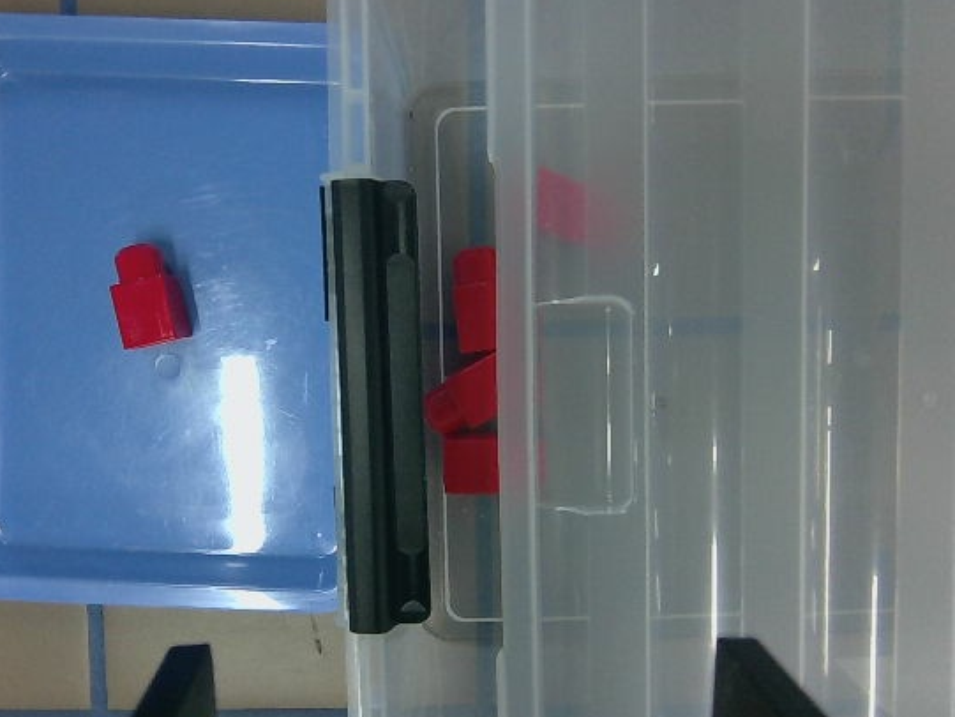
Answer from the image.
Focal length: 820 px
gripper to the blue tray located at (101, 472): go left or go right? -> The side of the gripper that the blue tray located at (101, 472) is on is the left.
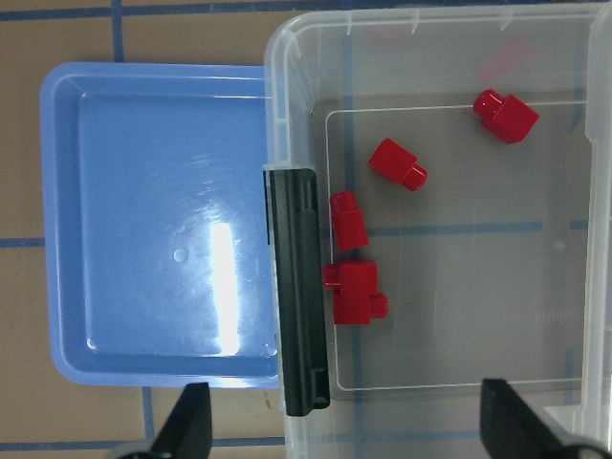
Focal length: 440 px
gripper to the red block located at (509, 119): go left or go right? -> The side of the gripper that the red block located at (509, 119) is on is the right.
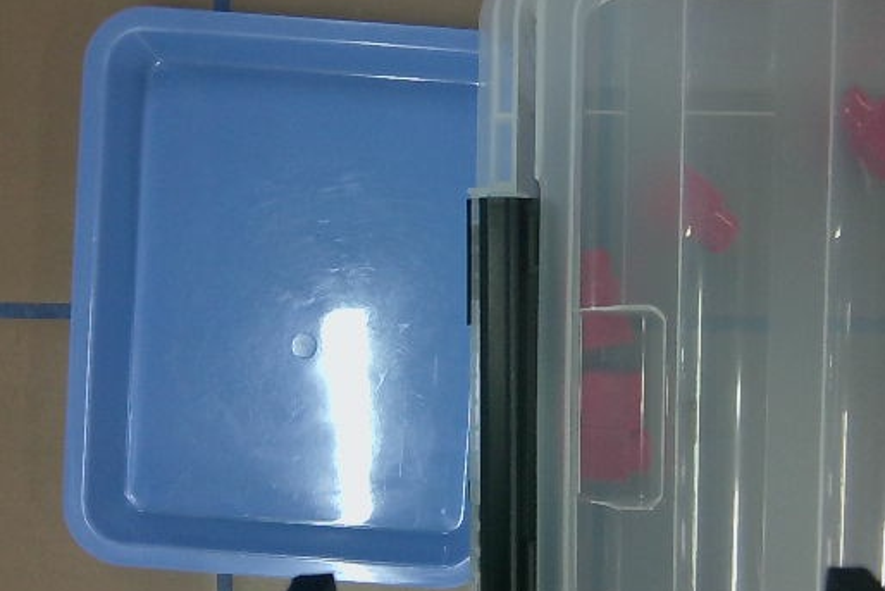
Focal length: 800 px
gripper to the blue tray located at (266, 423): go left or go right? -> The side of the gripper that the blue tray located at (266, 423) is on is the left.
